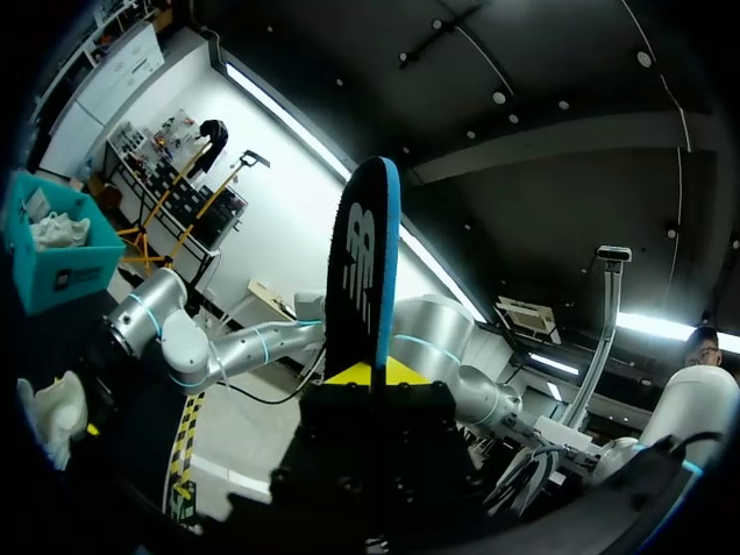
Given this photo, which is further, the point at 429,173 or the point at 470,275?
the point at 470,275

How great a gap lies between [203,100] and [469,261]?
4.89m

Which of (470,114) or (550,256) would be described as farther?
(550,256)

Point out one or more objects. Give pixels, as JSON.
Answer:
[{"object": "teal shoebox", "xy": [58, 248]}, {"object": "insole", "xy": [364, 265]}]

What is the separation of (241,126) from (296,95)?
84.1 centimetres

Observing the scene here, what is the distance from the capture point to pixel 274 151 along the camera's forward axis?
2737 mm

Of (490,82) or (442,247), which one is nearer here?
(490,82)

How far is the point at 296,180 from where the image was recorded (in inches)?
114.59

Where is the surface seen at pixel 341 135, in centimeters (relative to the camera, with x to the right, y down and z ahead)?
(-37.9, -180.9, 274.4)

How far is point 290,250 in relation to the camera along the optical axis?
300.6cm

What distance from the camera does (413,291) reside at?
3.86m

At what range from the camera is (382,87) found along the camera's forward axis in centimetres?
222.7

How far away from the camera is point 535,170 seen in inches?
74.81

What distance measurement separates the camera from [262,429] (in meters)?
1.52

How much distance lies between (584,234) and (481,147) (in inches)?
63.49

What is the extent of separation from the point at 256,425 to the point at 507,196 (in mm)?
3487

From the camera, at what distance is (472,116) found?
1879mm

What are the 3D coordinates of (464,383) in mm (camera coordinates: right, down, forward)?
(163, 186, 376)
